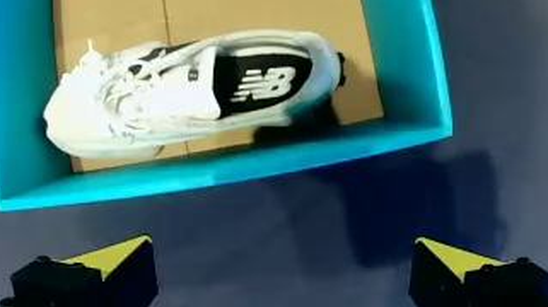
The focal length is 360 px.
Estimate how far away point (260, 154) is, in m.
0.281
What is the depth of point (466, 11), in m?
0.378
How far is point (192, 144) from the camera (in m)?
0.364
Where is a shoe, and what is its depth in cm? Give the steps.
Location: (130, 103)
Edge pixels: (187, 45), (197, 137)
Size in pixels = sqrt((197 - 187)^2 + (137 - 45)^2) = 93 px
Real size: about 7.1 cm
Distance from the camera = focal length * real size / size in pixels = 360 * 7.1 / 93 = 27.5 cm
